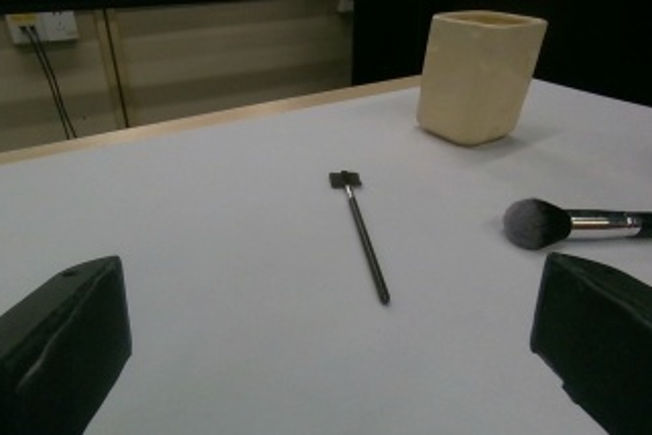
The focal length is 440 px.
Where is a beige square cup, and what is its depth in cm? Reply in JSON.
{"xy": [484, 43], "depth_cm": 37.3}
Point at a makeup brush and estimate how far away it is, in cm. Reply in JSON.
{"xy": [541, 224], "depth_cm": 28.2}
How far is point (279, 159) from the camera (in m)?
0.401
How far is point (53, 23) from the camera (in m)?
1.235
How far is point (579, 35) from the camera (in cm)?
88.7
